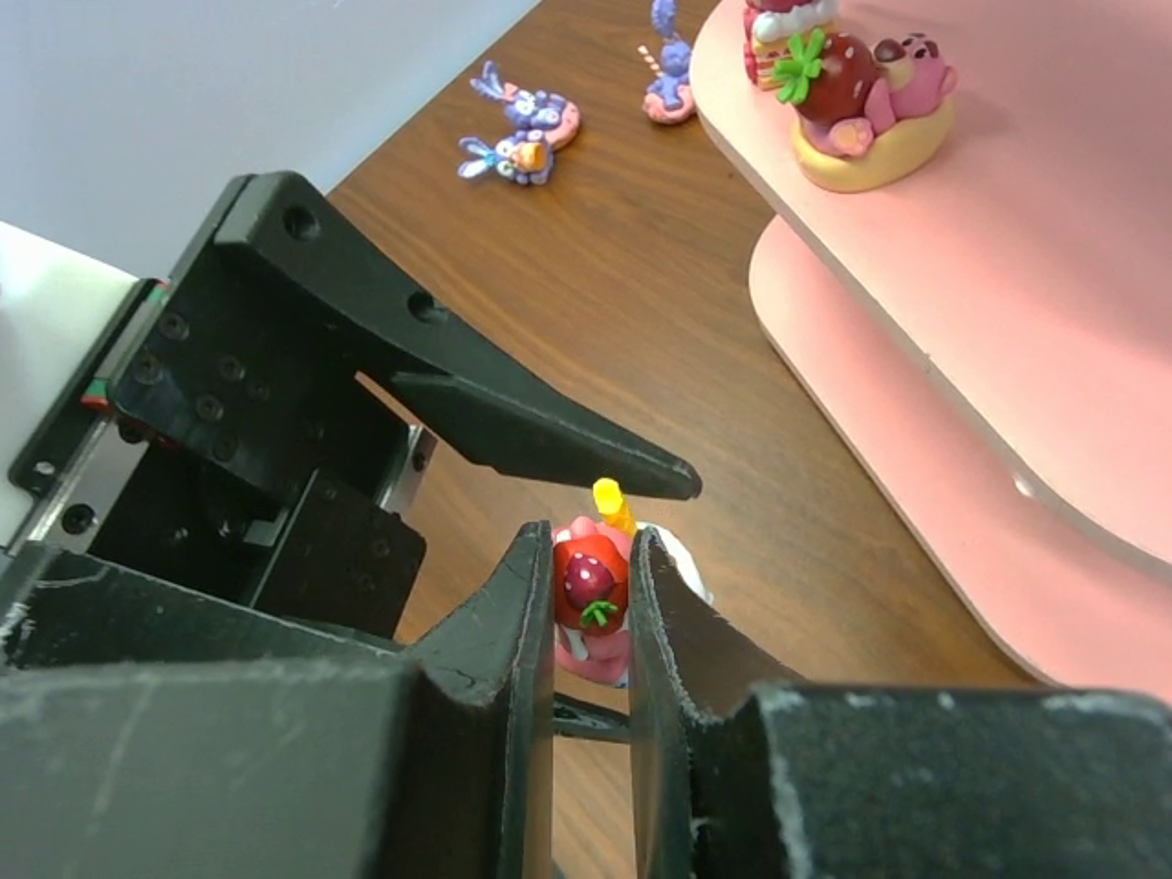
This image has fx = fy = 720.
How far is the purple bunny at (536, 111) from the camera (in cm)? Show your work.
Actual span ≈ 10.6 cm
Endpoints: (471, 79), (576, 131)
Span in the image = √((576 − 471)² + (131 − 79)²) = 117 px
Distance from the camera = focal length × actual span ÷ span in the image = 720 × 10.6 ÷ 117 = 65.2 cm
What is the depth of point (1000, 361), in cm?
23.6
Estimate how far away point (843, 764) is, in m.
0.031
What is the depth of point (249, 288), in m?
0.157
